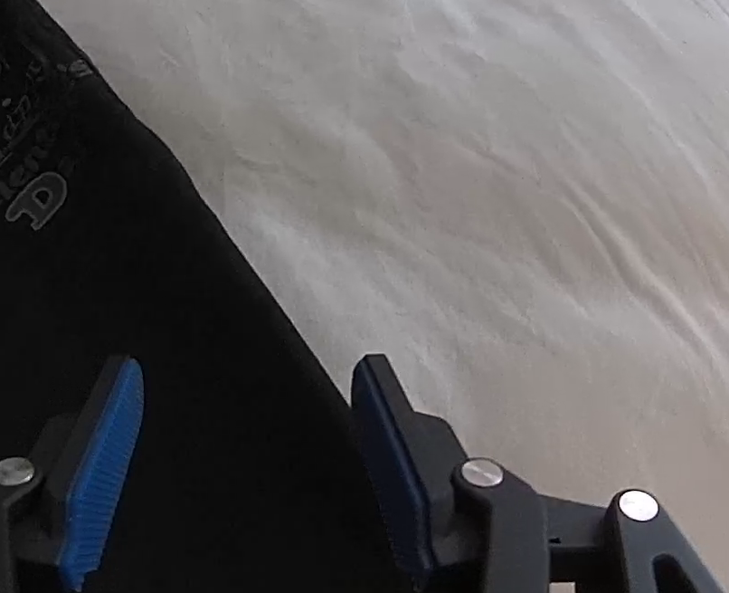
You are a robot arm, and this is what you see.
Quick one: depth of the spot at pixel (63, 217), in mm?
151 mm
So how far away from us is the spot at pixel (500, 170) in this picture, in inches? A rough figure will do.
8 in
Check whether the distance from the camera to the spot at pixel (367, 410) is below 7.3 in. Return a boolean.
True
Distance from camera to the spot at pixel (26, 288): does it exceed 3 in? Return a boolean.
True
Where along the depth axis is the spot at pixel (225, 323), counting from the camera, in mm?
157 mm
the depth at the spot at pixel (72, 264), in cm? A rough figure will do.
15 cm
